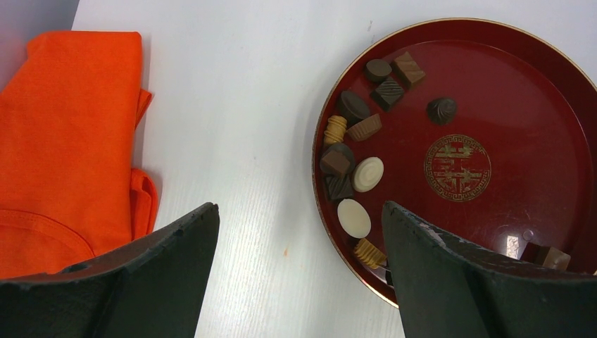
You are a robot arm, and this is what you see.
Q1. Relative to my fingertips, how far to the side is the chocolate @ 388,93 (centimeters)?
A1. 9.0 to the right

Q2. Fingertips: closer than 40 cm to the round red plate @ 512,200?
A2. yes

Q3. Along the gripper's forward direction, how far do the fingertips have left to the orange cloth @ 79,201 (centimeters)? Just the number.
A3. 8.5

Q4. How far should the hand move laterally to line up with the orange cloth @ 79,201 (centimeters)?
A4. 21.7 to the left

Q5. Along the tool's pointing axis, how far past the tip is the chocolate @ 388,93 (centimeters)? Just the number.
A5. 17.6

